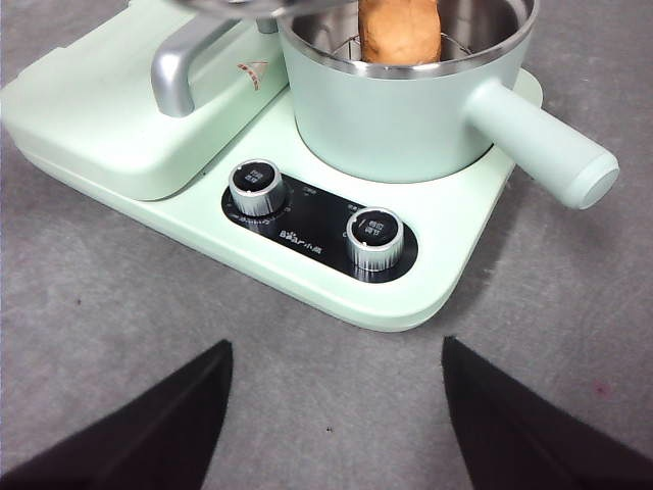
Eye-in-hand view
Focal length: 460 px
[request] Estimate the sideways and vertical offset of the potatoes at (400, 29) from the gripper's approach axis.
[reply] It's 3.9 cm right and 9.2 cm up.
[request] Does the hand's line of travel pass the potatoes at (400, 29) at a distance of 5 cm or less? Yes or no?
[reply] no
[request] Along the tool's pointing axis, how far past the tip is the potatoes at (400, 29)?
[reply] 20.0 cm in the pointing direction.
